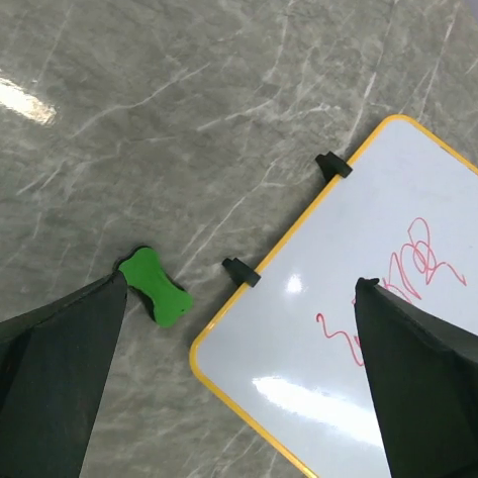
Tell me the sideways distance I'd have to cover to line up with the green eraser. Report lengths in m. 0.068 meters to the left
How far ahead, along the approach direction, is the red scribble @ (320, 316) from the gripper fingers? Report lengths in m. around 0.100 meters
from the fingertips, is the whiteboard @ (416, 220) under 0.2 meters away no
What is the lateral distance, with direction, from the gripper tips to the red scribble @ (320, 316)? Report lengths in m. 0.066 meters to the right
